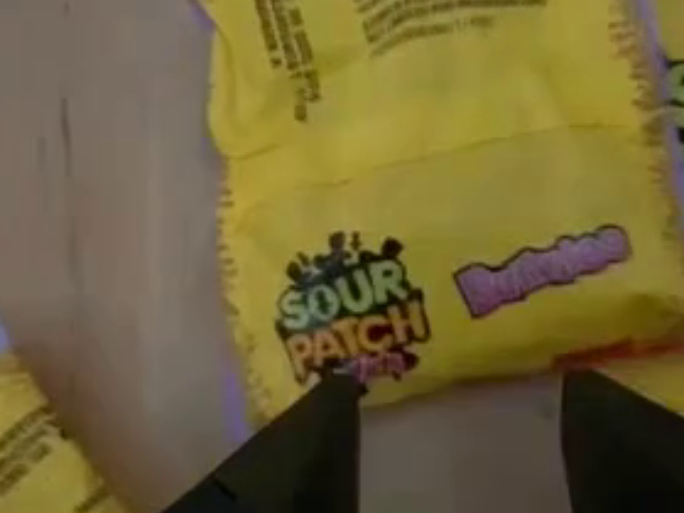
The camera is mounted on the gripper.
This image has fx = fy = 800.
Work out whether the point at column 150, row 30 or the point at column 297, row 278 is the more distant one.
point at column 150, row 30

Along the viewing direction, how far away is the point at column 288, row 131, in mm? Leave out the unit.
123

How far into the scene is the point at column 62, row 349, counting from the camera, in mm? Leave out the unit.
133

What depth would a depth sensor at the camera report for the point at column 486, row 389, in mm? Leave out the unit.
124

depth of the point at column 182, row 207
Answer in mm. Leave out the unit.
137

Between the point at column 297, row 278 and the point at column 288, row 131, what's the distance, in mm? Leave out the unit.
23

